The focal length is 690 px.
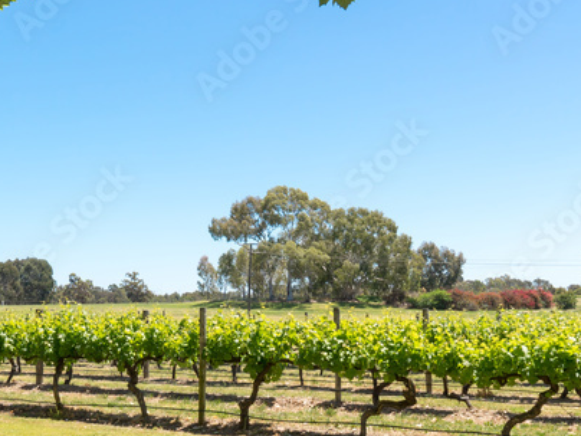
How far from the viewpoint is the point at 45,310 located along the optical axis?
20.3m

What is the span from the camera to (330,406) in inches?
650

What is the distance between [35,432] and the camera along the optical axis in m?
13.1

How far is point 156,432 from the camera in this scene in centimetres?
1364

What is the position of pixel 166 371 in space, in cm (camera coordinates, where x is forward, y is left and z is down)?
(2696, 509, 620)

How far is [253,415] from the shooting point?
15.1 meters

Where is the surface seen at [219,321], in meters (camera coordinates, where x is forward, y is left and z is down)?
(15.89, 1.74, 2.43)

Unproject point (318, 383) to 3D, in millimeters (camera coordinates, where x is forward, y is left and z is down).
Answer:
(24414, -823, 5842)

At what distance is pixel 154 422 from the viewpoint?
14769 millimetres

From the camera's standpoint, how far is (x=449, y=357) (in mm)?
14009

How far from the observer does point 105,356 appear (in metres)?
16.3

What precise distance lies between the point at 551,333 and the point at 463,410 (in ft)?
11.1

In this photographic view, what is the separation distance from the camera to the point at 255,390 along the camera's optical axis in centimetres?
1421
